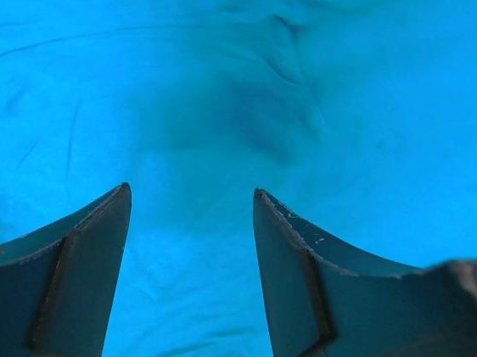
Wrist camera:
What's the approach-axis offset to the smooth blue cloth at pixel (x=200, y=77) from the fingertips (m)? ~0.066 metres
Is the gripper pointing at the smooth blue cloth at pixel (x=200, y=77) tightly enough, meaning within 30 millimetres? yes
